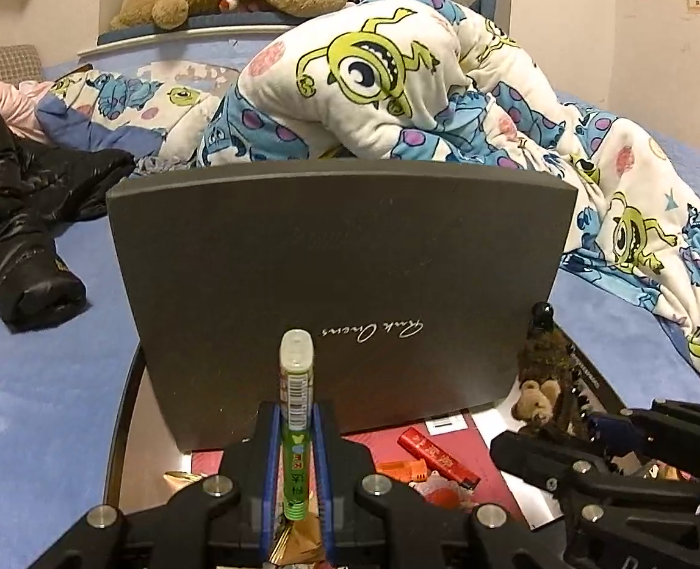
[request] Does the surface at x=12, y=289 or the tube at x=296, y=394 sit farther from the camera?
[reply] The surface at x=12, y=289, it's more distant.
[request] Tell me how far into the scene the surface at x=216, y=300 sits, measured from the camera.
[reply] The depth is 0.204 m.
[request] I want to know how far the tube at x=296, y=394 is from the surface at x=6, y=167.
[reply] ~0.638 m
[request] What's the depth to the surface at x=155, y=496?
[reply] 0.179 m.
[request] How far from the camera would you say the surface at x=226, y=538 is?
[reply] 0.056 m, roughly.
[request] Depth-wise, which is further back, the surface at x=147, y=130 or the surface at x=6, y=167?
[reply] The surface at x=147, y=130, it's more distant.
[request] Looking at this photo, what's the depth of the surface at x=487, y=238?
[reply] Roughly 0.233 m from the viewpoint.
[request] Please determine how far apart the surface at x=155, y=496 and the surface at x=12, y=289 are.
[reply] Approximately 0.354 m.
